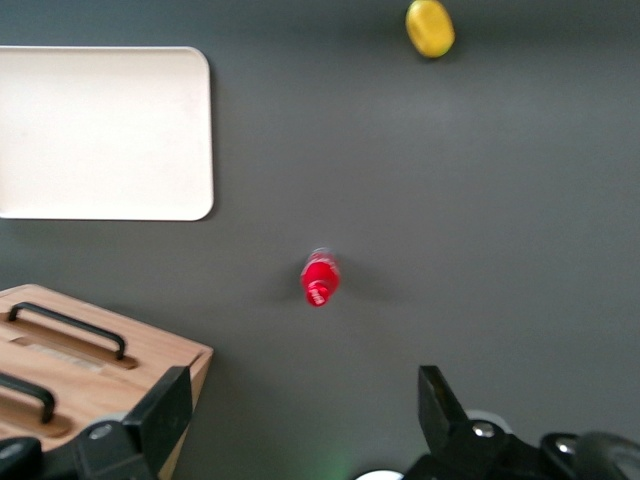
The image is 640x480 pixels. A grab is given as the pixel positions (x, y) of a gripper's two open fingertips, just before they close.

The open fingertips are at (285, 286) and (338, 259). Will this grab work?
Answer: No

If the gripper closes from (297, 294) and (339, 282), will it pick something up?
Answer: Yes

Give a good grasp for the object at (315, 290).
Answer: [[297, 303], [336, 266]]

